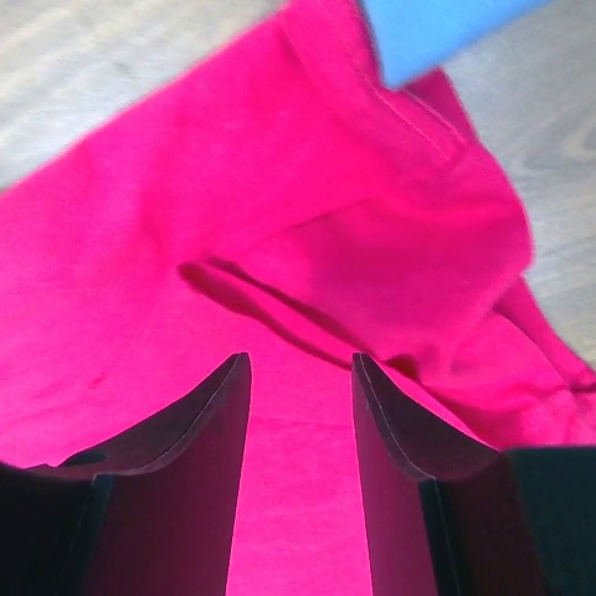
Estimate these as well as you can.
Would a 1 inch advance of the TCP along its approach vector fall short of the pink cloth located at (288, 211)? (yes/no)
yes
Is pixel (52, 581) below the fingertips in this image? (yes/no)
yes
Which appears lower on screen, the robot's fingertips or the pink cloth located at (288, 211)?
the robot's fingertips
